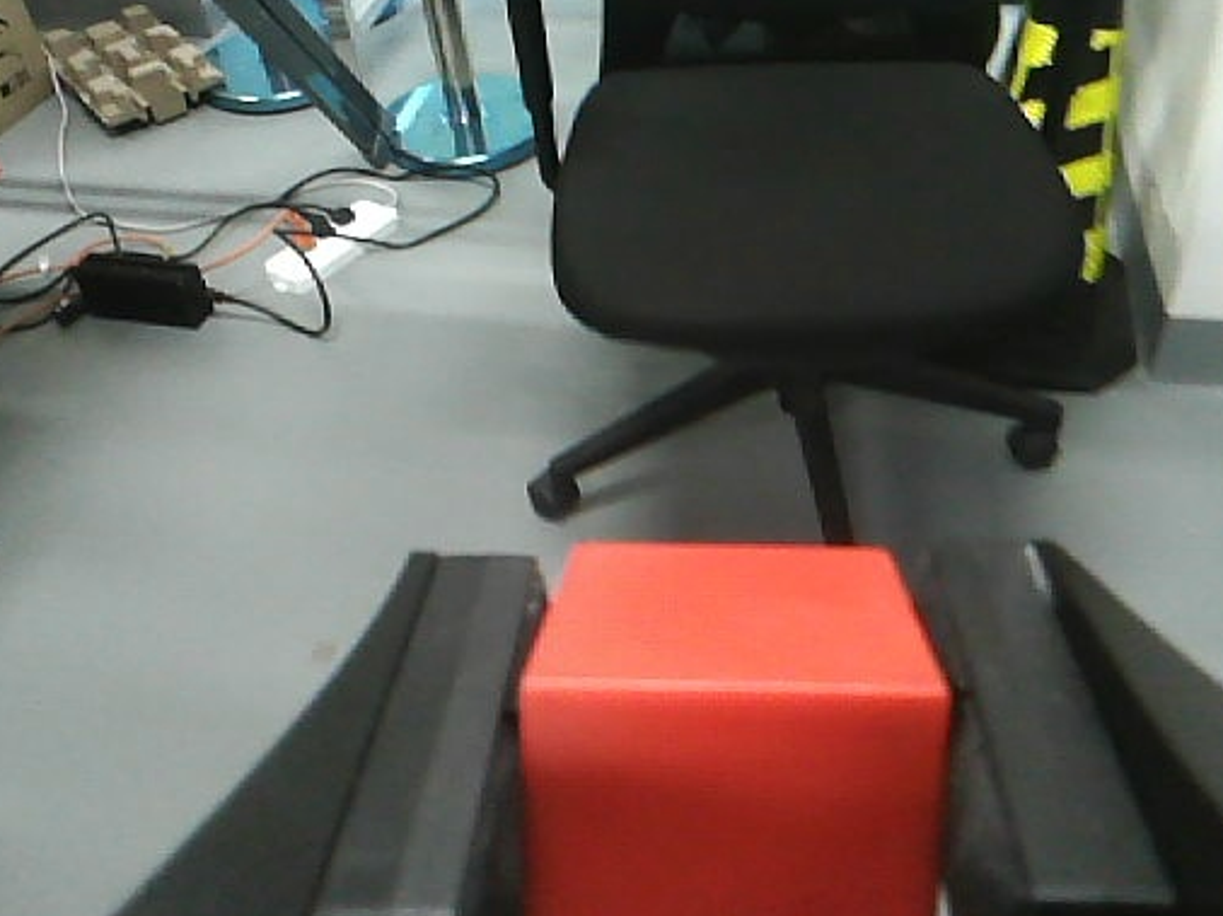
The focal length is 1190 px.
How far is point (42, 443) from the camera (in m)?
1.52
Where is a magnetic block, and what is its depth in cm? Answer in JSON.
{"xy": [735, 704], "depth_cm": 8.7}
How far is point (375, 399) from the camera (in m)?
1.56
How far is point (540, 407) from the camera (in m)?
1.54
